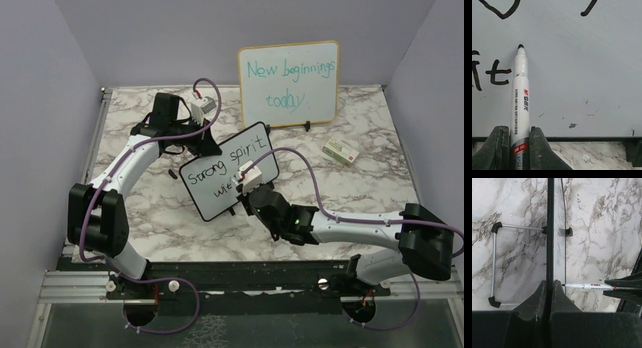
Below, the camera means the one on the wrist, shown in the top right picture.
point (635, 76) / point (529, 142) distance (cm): 13.3
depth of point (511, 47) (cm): 19.0
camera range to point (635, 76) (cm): 22.2
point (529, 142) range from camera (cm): 11.4
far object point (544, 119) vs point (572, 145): point (572, 145)
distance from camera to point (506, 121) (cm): 23.0
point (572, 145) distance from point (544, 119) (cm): 5.8
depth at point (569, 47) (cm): 19.8
